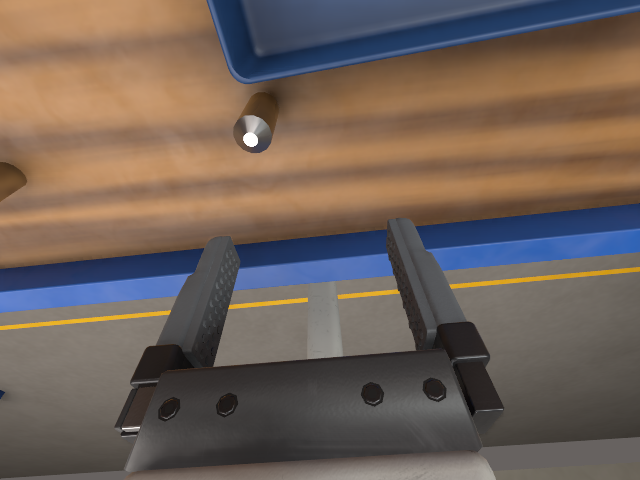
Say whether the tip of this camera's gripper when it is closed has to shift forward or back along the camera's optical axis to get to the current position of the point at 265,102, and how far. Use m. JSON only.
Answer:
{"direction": "forward", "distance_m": 0.049}

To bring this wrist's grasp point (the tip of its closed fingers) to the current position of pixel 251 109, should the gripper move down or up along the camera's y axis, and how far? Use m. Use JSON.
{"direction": "up", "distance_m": 0.076}

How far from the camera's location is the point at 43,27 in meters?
0.17

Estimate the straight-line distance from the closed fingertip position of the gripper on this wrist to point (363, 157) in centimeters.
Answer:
12.3

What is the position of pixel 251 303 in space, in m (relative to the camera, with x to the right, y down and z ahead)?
(-0.410, 0.380, 1.705)

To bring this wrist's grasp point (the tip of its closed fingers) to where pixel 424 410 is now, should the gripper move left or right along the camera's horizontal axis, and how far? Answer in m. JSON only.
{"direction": "right", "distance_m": 0.025}

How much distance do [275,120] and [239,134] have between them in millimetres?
33

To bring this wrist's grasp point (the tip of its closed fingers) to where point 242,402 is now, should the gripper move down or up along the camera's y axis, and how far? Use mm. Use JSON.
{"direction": "down", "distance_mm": 35}

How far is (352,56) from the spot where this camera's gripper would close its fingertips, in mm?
89

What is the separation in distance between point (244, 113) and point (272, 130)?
0.058 ft

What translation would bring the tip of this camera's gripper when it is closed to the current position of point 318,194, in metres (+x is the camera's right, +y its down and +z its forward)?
(0.003, -0.040, 0.117)

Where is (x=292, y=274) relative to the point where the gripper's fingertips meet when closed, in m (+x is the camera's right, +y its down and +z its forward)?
(-0.021, 0.031, 0.131)

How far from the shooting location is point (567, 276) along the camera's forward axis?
5.344 ft

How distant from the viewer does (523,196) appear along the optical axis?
10.03 inches

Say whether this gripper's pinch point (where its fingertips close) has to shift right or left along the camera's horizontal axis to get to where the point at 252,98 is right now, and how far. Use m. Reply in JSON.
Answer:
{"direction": "left", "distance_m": 0.039}

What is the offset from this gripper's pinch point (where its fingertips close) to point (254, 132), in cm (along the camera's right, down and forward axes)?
(-3.1, -5.9, 2.5)

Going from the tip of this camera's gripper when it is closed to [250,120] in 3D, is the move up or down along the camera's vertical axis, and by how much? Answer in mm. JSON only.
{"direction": "up", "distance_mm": 66}

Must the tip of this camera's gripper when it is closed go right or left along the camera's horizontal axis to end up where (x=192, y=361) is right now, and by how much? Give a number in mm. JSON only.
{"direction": "left", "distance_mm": 35}

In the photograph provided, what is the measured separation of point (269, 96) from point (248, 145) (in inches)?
2.14

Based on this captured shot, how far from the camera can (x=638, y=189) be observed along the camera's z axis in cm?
25.4
